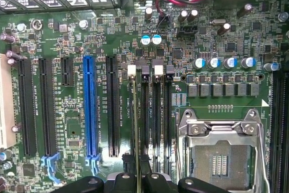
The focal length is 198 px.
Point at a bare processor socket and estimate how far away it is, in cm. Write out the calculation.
Pixel: (222, 159)
Endpoints: (178, 155), (262, 155)
Size in pixels = 262 − 178 = 84 px
True size ≈ 7.5 cm
Distance = focal length × true size / size in pixels = 198 × 7.5 / 84 = 17.7 cm
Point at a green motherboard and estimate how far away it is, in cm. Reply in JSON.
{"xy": [68, 129], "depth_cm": 18.8}
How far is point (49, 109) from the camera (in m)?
0.19
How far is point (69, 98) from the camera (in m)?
0.18
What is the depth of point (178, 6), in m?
0.17
